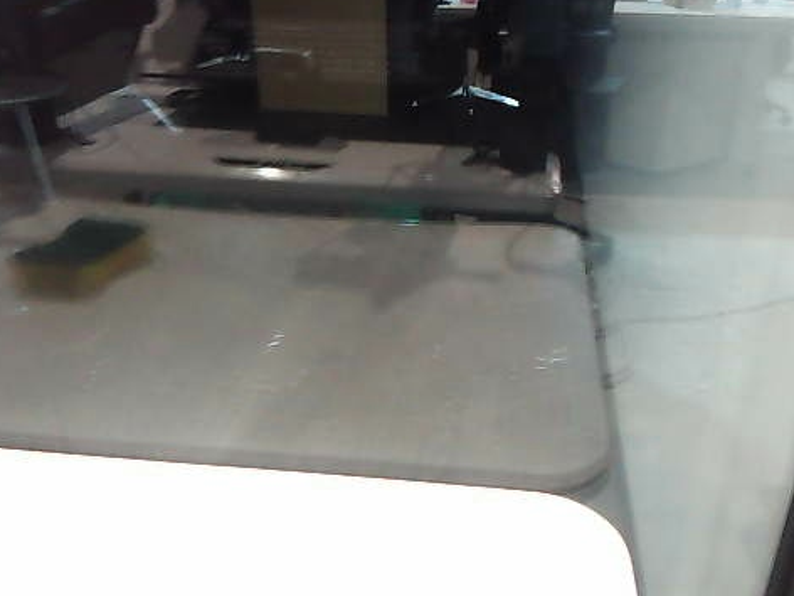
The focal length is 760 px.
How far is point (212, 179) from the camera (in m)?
0.892
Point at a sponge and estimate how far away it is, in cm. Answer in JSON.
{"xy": [73, 265], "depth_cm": 69.2}
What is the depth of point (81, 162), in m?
0.933
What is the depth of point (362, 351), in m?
0.596
